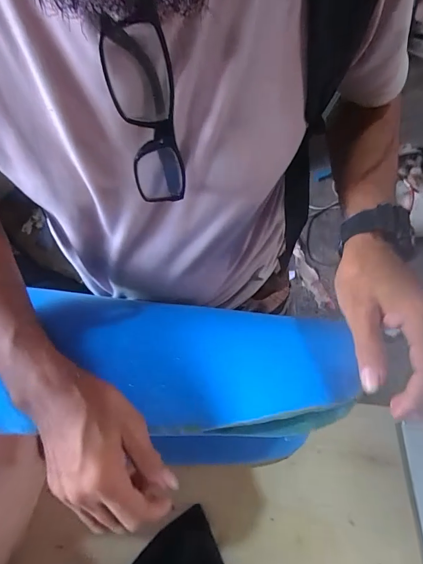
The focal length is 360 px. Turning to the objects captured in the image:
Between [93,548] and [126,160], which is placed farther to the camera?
[93,548]

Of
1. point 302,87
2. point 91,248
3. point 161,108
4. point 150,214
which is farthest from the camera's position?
point 91,248

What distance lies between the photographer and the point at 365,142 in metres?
0.376

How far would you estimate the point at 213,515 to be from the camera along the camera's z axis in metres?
0.672

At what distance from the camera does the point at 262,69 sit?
0.235 m

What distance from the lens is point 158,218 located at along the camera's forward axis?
32.4 centimetres

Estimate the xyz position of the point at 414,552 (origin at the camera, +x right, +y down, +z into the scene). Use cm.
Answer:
(36.3, 48.5, 63.9)

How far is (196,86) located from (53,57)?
0.085m

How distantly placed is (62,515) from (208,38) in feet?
2.806

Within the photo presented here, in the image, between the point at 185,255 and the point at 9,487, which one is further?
the point at 9,487

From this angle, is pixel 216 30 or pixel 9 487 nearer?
pixel 216 30

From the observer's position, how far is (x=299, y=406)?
32.3cm

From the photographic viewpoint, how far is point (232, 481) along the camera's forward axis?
0.668 meters

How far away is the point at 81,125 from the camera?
0.775 ft

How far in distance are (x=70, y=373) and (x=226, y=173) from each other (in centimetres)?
20.7

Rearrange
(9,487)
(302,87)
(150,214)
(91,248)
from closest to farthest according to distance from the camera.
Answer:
1. (302,87)
2. (150,214)
3. (91,248)
4. (9,487)

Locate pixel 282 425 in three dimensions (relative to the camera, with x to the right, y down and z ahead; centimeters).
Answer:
(6.7, 13.4, 33.4)

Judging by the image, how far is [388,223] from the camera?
12.32 inches

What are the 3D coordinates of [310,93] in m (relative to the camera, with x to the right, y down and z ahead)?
(0.077, -0.145, 0.271)

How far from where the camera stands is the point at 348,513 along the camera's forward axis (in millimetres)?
684

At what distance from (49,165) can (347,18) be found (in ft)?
0.764

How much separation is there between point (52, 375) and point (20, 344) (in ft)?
0.127

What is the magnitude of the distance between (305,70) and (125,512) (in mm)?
348
